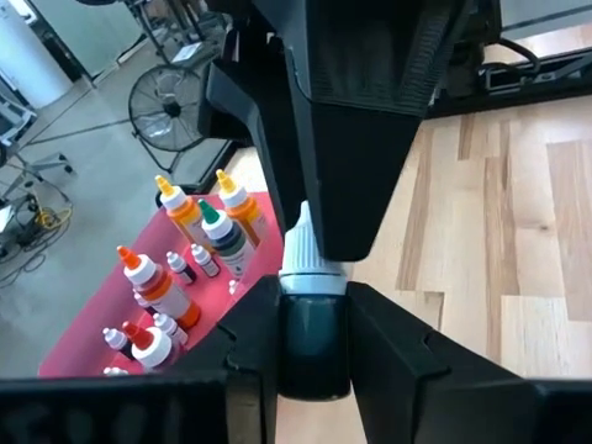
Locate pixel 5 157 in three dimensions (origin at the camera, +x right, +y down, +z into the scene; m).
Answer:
(-2.428, -0.542, 3.212)

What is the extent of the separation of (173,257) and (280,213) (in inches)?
14.51

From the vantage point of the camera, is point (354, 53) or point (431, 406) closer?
point (431, 406)

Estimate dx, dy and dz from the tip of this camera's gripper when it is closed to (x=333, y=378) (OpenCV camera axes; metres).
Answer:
(0.003, 0.016, -0.018)

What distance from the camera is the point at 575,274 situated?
1.055 feet

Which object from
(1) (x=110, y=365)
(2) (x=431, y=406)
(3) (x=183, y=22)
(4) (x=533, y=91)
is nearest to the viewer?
(2) (x=431, y=406)

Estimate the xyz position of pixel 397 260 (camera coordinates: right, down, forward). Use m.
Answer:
(0.099, 0.038, 0.396)

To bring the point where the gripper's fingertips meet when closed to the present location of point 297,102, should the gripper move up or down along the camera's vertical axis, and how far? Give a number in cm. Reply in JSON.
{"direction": "up", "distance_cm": 4.8}

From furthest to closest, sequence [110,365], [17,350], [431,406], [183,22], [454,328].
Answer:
1. [183,22]
2. [17,350]
3. [110,365]
4. [454,328]
5. [431,406]

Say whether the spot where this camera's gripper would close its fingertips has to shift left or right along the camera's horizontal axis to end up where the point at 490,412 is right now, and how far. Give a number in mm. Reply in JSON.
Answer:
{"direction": "right", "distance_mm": 18}

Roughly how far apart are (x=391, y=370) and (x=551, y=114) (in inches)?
19.63

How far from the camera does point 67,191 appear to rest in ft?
10.38

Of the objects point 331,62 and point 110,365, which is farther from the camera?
point 110,365

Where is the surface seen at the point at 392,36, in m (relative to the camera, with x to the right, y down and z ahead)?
(0.022, -0.042, 0.092)

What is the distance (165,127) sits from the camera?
8.703 ft

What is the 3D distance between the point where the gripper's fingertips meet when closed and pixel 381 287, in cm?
28.4

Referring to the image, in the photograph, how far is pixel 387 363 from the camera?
77mm

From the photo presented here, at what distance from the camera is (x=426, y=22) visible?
93 mm

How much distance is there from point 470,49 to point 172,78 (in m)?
2.50

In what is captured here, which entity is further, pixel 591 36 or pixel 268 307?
pixel 591 36

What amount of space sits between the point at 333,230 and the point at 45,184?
400.5 cm

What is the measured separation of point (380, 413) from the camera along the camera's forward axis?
0.266ft

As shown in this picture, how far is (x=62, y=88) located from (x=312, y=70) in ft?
18.76

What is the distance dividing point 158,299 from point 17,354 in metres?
2.08

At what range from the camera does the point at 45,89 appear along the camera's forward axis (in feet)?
15.10

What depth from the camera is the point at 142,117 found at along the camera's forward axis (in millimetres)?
2580

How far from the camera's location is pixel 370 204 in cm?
9.4
